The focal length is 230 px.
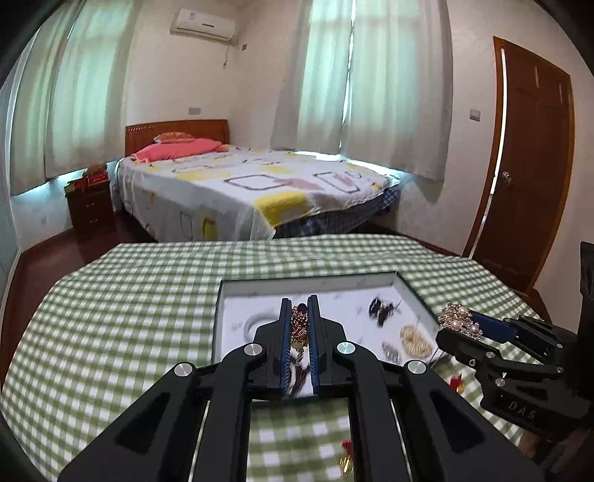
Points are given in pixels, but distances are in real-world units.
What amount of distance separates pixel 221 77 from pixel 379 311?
312.3cm

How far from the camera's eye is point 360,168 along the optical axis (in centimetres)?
161.2

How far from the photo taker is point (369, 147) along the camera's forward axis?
162.2 centimetres

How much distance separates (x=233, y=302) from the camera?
0.36 metres

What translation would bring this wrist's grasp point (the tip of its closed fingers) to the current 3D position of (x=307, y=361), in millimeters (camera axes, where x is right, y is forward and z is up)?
(10, 138, -112)

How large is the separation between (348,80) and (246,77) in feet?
4.49

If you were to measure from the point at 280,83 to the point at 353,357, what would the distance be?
2582 mm

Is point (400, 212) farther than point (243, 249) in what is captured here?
Yes

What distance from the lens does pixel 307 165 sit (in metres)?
1.44

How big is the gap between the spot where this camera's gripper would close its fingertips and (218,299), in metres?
0.22

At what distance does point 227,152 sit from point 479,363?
88.18 inches

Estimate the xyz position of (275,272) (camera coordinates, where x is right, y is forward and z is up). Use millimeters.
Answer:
(-49, 444, -48)

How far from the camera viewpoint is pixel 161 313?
307mm

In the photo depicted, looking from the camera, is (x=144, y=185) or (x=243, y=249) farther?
(x=144, y=185)

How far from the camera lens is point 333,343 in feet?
0.28

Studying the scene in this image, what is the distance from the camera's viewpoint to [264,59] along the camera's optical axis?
6.278 ft

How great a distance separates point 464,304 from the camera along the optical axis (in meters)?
0.39

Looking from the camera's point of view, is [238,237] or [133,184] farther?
[133,184]

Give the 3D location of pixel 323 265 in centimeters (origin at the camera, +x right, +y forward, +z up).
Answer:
(4.7, 46.3, -3.6)

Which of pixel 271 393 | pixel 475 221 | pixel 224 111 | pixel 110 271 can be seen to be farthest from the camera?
pixel 224 111

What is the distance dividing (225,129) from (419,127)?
2284mm

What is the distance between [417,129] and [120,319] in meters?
1.88

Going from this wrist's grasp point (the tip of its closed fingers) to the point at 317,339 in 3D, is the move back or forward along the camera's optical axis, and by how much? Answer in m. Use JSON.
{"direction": "back", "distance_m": 0.045}

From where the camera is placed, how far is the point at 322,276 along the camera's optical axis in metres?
0.40

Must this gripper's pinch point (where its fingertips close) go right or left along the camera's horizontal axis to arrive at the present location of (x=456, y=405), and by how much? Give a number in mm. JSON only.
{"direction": "right", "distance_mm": 46}

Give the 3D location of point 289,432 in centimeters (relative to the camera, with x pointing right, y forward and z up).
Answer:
(-1.1, 18.3, -19.5)

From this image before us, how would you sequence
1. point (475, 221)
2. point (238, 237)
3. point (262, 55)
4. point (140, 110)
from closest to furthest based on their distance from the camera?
1. point (238, 237)
2. point (475, 221)
3. point (140, 110)
4. point (262, 55)
